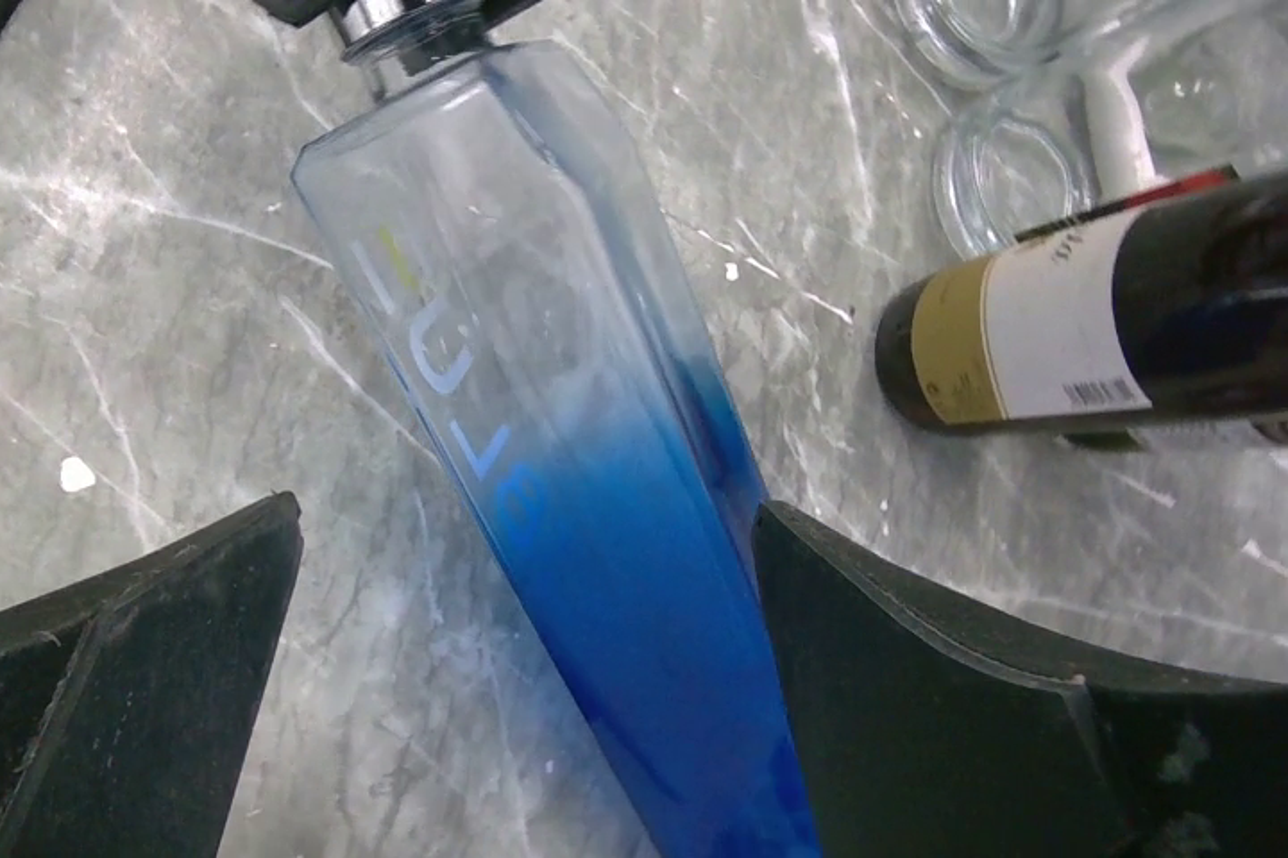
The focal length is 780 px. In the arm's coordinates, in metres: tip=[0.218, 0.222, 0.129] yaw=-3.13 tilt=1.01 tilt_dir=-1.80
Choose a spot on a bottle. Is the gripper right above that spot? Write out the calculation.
Bottle: at (1113, 329)
Where the gripper would land: (409, 511)
Offset right in the image ≈ 0.202 m
Offset up in the image ≈ 0.057 m
Image right, in the arm's axes = (cos(yaw), sin(yaw)) = (cos(-3.13), sin(-3.13)) = (-1.000, -0.012)
Image up, in the arm's axes = (-sin(yaw), cos(yaw)) = (0.012, -1.000)
Move = offset right × image right + offset up × image up = 0.202 × (-1.000, -0.012) + 0.057 × (0.012, -1.000) = (-0.201, -0.059) m
Target = tip + move = (0.218, 0.222) + (-0.201, -0.059) = (0.017, 0.163) m
Distance to move = √((-0.201)² + (-0.059)²) = 0.209 m
Lined up (within 0.02 m)? 0.209 ≥ 0.02, so no
